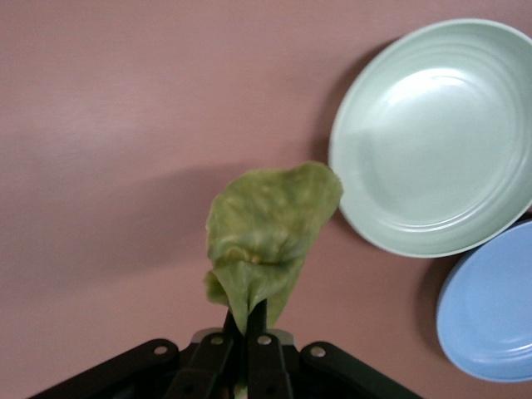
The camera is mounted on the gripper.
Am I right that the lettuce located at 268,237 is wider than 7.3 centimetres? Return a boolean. false
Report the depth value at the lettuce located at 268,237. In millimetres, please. about 156 millimetres
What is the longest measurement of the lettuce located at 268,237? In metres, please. about 0.081 metres
